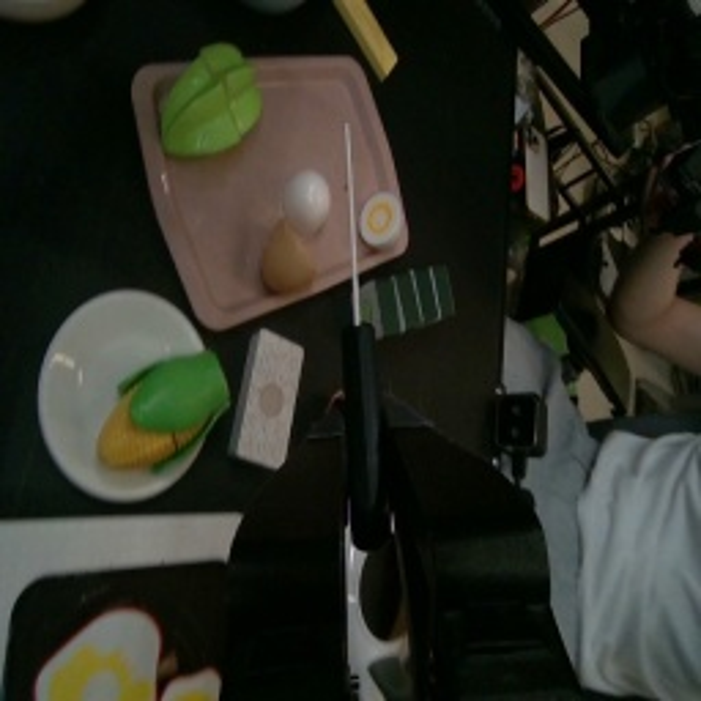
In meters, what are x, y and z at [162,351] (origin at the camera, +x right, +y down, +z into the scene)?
(-0.129, -0.001, 0.292)

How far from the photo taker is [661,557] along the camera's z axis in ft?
1.72

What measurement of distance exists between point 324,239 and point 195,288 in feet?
0.41

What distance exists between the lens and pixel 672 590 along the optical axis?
1.682 ft

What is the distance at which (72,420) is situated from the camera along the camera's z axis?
0.26m

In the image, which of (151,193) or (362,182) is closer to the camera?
(151,193)

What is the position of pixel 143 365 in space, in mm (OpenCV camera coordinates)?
(-139, 6, 285)

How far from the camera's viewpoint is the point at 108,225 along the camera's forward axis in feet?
0.94

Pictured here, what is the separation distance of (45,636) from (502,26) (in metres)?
0.69

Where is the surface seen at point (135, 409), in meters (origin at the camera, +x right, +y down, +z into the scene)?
(-0.123, 0.024, 0.242)

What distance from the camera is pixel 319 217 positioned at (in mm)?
357

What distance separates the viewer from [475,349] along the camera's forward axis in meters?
0.49

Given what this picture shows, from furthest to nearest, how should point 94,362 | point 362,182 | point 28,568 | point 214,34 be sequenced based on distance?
point 362,182, point 214,34, point 94,362, point 28,568

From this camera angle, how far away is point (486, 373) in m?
0.49

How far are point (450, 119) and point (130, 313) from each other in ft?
1.29

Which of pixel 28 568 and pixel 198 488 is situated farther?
pixel 198 488

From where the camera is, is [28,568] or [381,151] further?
[381,151]

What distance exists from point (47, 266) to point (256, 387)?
14.1 cm

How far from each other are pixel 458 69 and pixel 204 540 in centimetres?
48.6

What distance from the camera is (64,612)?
0.22 metres

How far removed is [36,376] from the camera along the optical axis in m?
0.26

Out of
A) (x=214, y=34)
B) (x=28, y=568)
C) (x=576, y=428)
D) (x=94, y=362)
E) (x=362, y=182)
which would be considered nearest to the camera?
(x=28, y=568)
